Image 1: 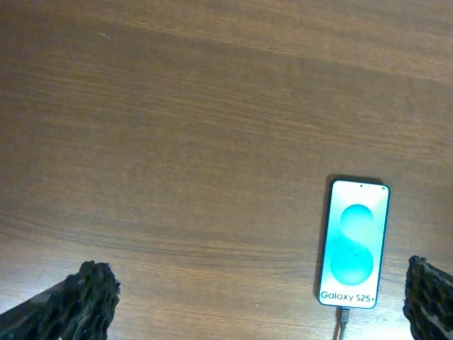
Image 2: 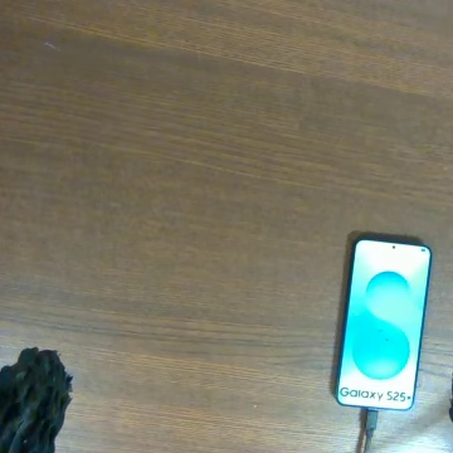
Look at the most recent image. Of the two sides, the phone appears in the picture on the right.
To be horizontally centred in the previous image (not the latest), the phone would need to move left.
